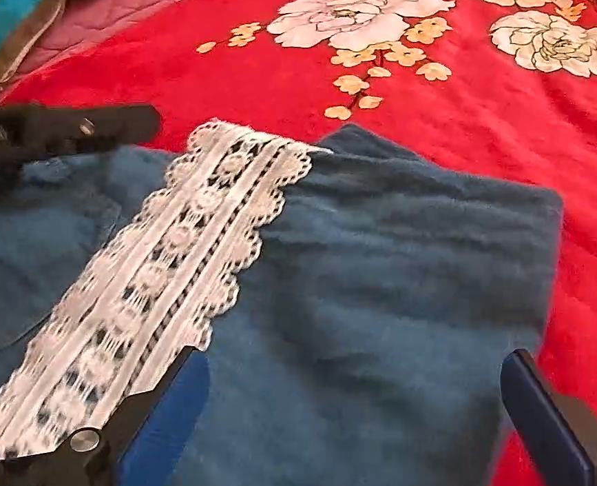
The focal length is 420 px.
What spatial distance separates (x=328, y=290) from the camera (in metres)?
0.143

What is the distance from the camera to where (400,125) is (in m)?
0.224

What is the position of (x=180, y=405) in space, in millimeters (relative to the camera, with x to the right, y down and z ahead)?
(-31, 41, 100)

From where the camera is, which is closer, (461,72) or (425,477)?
(425,477)

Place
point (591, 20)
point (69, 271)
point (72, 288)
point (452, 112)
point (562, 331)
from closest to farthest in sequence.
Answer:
point (562, 331) < point (72, 288) < point (69, 271) < point (452, 112) < point (591, 20)

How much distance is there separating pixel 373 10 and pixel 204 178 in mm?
264

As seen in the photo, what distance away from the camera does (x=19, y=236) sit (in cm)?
19.5

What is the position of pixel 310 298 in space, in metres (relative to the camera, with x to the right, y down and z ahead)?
(0.004, 0.019, 0.144)

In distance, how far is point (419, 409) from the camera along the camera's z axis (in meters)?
0.115

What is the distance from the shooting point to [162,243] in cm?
16.0

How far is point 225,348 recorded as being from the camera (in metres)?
0.140

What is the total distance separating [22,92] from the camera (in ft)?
1.284

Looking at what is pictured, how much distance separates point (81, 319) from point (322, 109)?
0.579ft

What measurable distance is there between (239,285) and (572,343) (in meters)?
0.124

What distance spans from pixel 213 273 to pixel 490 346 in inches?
3.92

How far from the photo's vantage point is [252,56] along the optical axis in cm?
31.6

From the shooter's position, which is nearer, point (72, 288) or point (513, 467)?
point (513, 467)
